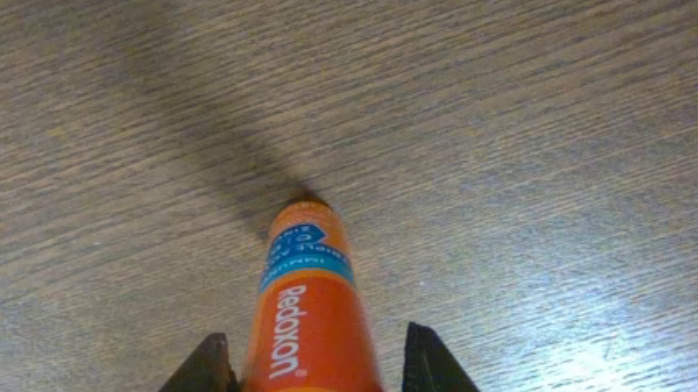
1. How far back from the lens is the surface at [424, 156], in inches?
7.6
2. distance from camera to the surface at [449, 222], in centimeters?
19.9
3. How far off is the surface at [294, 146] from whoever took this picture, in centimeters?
18.9
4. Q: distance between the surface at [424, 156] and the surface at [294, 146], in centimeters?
4.6
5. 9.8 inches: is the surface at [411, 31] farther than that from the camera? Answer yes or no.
No
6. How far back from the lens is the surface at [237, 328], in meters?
0.203
